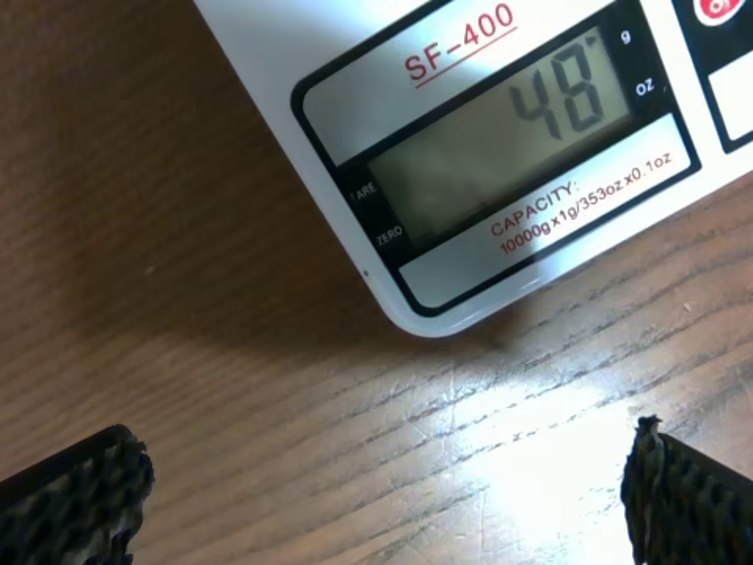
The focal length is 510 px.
### the depth at the display at (552, 109)?
~4.0 inches

### For a two-finger grasp, how wide is the display at (552, 109)?
~0.8 inches

### From the camera, how far is the scale at (501, 127)?
~4.0 inches

